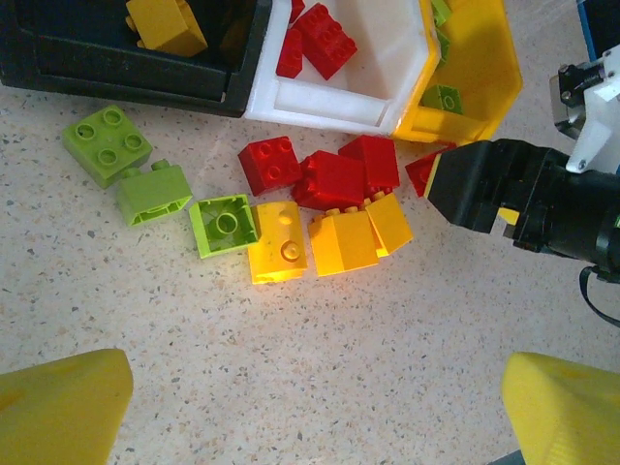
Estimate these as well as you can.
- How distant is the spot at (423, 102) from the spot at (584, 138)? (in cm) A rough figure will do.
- Roughly 16 cm.
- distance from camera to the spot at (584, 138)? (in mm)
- The camera is 233 mm from the spot at (584, 138).
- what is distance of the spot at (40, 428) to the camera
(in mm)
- Roughly 65 mm from the viewpoint.
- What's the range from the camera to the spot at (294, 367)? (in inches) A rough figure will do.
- Maybe 10 in.
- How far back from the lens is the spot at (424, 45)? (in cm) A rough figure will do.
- 26 cm or so.
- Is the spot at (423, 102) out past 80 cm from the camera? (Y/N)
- N
